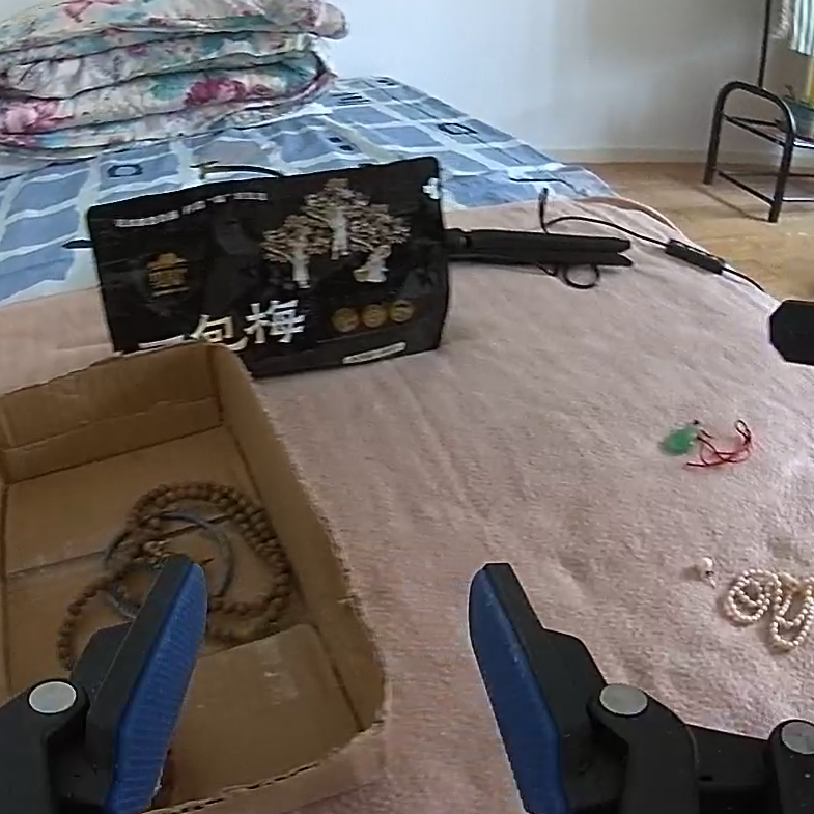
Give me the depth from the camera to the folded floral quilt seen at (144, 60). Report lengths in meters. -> 0.991
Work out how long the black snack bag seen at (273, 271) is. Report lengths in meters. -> 0.238
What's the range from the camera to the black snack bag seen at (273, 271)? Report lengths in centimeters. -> 41.7
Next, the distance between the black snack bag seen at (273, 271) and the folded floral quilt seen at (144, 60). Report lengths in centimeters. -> 84.1
